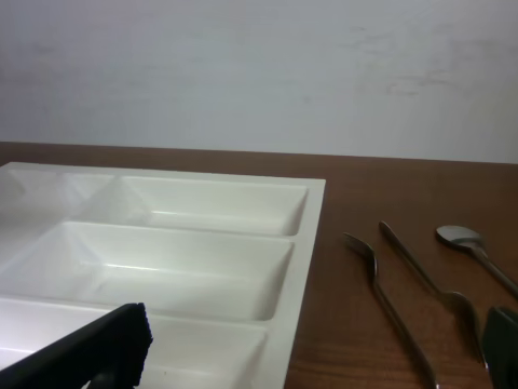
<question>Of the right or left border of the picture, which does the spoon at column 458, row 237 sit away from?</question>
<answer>left</answer>
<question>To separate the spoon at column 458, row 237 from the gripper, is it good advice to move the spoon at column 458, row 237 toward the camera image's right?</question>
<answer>yes</answer>
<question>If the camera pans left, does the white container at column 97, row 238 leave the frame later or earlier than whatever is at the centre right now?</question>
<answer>later</answer>
